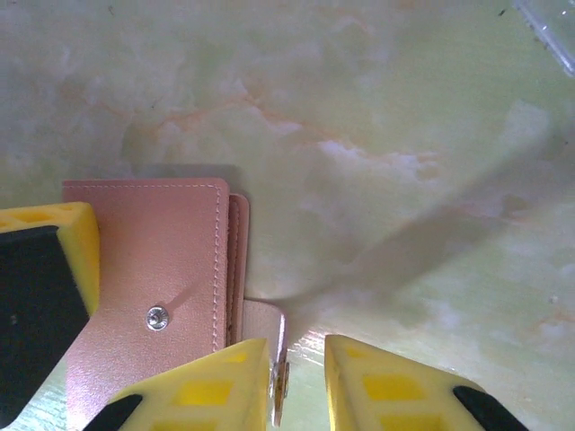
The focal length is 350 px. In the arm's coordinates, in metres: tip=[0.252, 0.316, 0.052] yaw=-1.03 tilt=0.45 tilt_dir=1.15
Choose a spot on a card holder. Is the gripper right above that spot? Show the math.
Card holder: at (153, 261)
Going straight down, the gripper lands at: (324, 306)
Error right in the picture ≈ -0.067 m
Error up in the picture ≈ 0.017 m
Picture right, in the arm's axes = (cos(yaw), sin(yaw)) = (cos(-1.03), sin(-1.03)) = (0.515, -0.857)
Picture up, in the arm's axes = (-sin(yaw), cos(yaw)) = (0.857, 0.515)
Move = error right × picture right + error up × picture up = -0.067 × (0.515, -0.857) + 0.017 × (0.857, 0.515) = (-0.020, 0.066) m
Goal = tip + move = (0.252, 0.316) + (-0.020, 0.066) = (0.232, 0.382) m
Length of the move = √((-0.020)² + 0.066²) = 0.069 m
Lined up (within 0.02 m)? 0.069 ≥ 0.02, so no
